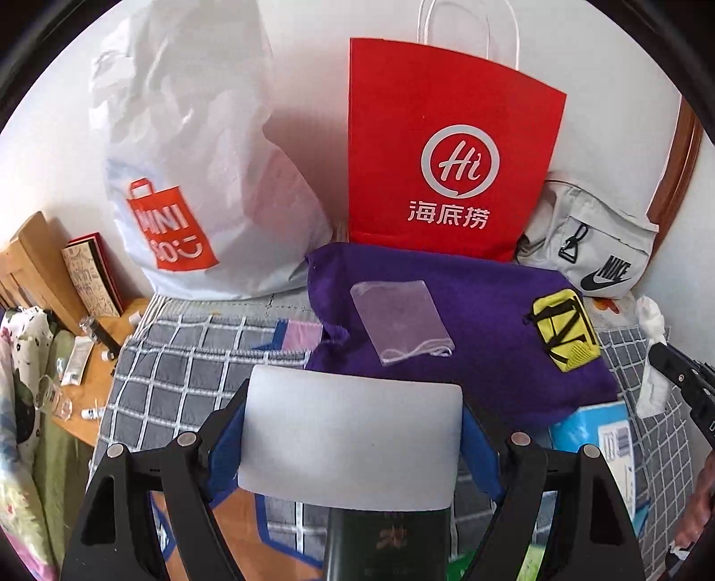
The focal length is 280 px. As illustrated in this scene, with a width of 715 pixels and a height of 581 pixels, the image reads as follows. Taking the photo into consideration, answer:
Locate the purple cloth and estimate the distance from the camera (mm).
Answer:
(469,321), 298 mm

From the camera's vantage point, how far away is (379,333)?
273 millimetres

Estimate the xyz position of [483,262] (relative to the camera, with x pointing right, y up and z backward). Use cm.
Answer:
(16.5, 6.2, -31.8)

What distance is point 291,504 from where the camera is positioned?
178mm

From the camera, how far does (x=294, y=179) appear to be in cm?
24.1

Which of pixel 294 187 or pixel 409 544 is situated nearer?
pixel 409 544

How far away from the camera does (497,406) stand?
9.21 inches

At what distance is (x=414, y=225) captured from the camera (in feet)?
0.98

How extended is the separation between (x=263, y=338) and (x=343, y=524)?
0.654ft

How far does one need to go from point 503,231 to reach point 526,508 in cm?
32.3

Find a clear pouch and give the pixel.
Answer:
(399, 324)

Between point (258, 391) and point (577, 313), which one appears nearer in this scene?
point (258, 391)

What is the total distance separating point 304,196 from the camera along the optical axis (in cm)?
25.9

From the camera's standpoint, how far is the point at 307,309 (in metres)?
0.30

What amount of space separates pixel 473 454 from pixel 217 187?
0.716 ft

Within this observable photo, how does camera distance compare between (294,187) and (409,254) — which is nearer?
(294,187)

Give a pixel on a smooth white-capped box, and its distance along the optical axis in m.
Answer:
[350,438], 0.085 m

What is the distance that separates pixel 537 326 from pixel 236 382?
1.169ft

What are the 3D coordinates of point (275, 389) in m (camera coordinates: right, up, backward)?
(-0.027, -0.028, -0.091)

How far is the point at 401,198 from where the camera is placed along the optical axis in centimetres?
27.3
